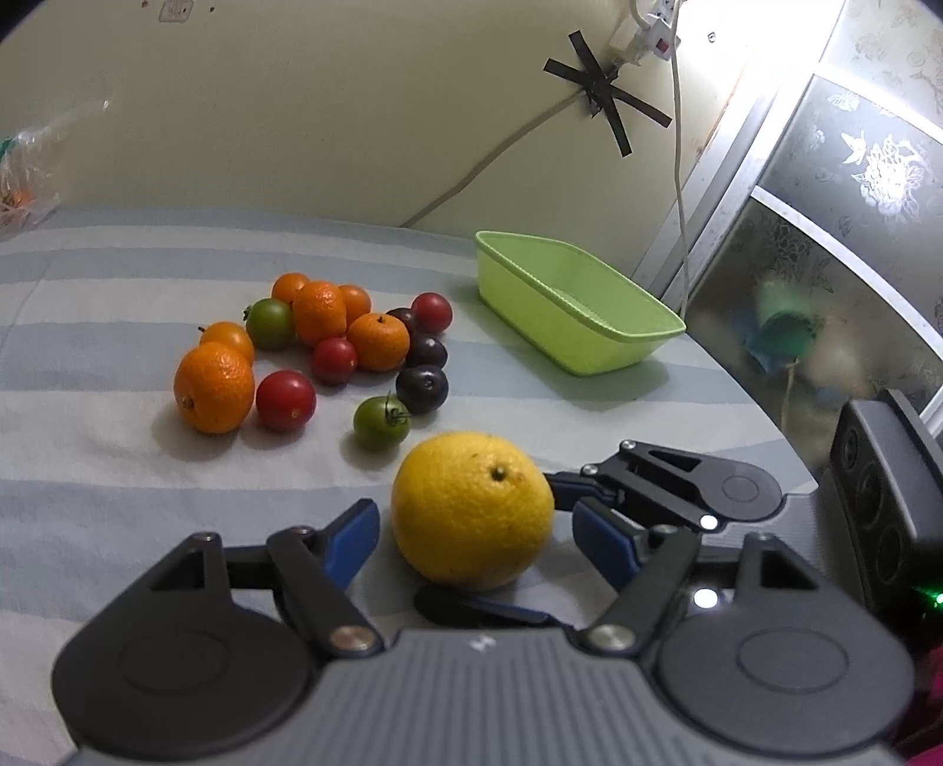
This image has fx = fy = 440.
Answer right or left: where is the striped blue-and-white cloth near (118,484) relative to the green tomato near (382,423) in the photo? Left.
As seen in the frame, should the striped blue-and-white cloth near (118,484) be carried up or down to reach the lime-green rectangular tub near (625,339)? Up.
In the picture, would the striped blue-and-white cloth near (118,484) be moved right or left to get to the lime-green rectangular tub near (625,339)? Right.
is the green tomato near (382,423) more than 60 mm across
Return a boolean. False
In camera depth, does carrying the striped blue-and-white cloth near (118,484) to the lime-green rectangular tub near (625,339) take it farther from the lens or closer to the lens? Farther.
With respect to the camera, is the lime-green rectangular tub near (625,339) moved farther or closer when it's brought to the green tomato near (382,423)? Closer.
